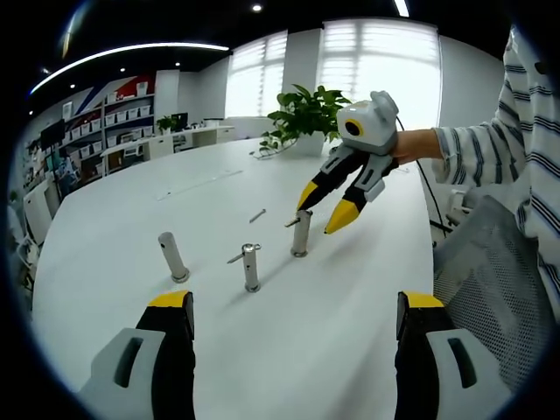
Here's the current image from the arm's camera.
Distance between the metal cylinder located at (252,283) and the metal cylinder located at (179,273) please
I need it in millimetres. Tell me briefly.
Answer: approx 95mm
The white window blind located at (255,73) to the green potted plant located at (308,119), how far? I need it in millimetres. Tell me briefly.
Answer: Roughly 3227mm in a straight line.
